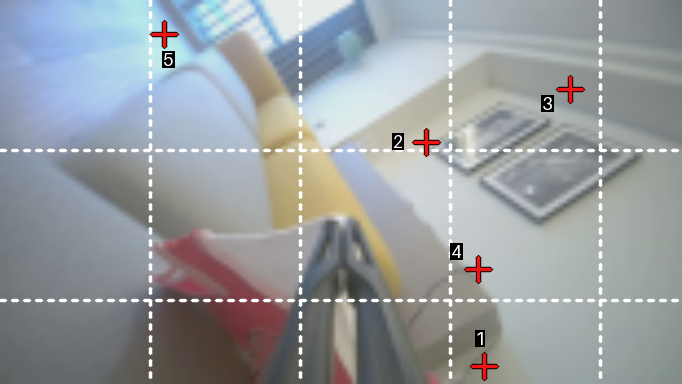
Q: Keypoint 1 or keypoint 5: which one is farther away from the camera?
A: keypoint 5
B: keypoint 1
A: A
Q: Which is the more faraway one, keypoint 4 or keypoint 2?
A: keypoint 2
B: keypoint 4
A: A
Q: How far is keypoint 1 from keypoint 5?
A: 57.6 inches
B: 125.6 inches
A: B
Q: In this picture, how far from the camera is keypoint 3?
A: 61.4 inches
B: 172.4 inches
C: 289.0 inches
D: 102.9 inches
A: A
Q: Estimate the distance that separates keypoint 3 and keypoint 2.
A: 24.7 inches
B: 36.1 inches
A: B
